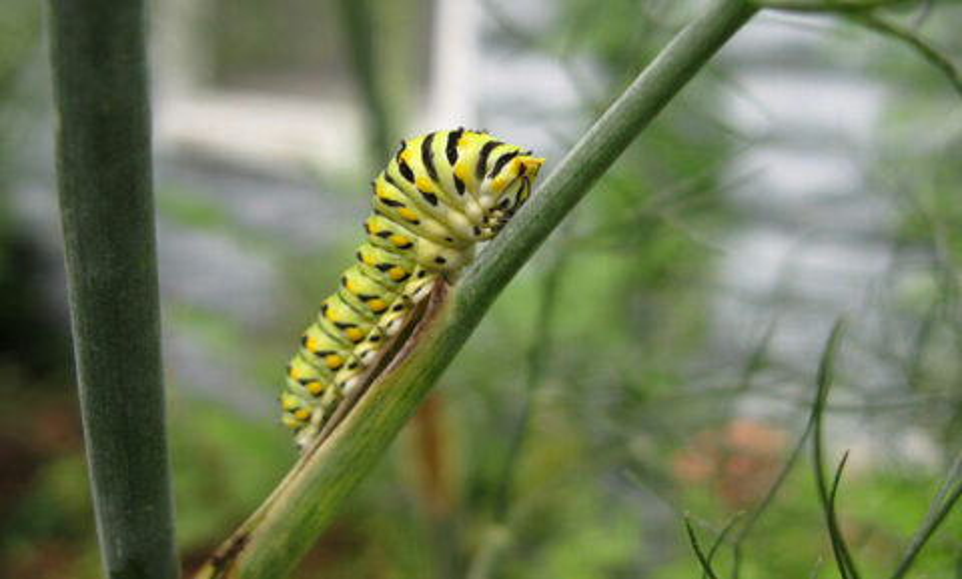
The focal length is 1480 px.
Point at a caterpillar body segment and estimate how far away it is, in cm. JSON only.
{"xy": [405, 257], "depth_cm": 14.2}
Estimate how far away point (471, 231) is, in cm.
13.3
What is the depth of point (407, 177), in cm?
13.9
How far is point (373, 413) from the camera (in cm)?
11.7
